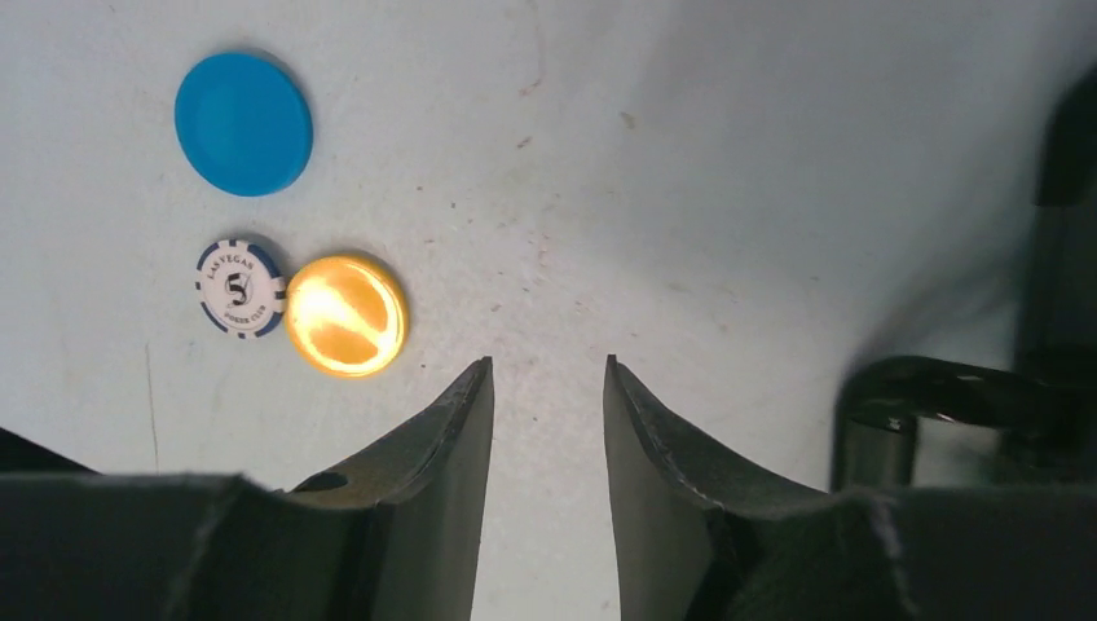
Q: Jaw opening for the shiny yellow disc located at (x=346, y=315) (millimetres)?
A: 49
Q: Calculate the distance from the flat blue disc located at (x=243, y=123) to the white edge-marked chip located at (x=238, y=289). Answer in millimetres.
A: 65
